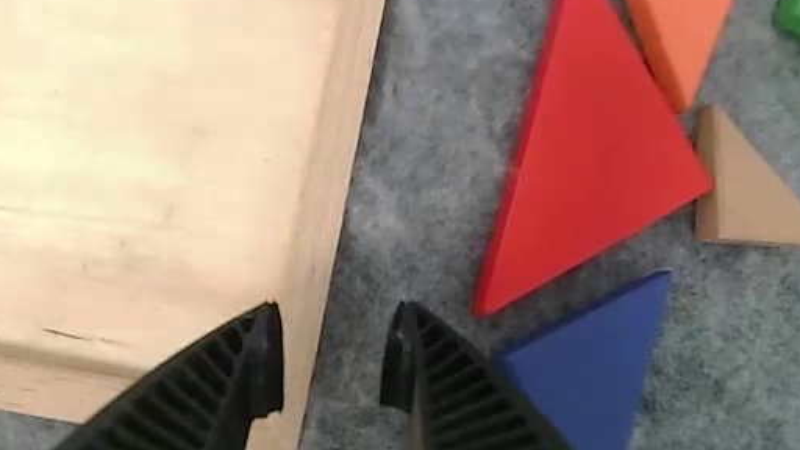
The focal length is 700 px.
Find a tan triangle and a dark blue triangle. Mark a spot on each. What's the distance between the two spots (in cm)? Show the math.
Tan triangle: at (752, 207), depth ≈ 17.7 cm
Dark blue triangle: at (583, 366), depth ≈ 16.5 cm
Difference in the image plane ≈ 6.0 cm
Depth difference = 17.7 - 16.5 = 1.2 cm
Straight-line distance = sqrt(difference in the image plane^2 + depth difference^2) = sqrt(6.0^2 + 1.2^2) = 6.1 cm
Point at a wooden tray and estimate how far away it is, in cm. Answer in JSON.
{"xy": [92, 74], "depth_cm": 16.5}
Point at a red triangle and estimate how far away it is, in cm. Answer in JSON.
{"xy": [607, 163], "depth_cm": 17.3}
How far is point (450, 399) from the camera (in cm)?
10.3
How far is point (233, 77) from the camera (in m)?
0.170
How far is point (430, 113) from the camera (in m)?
0.177
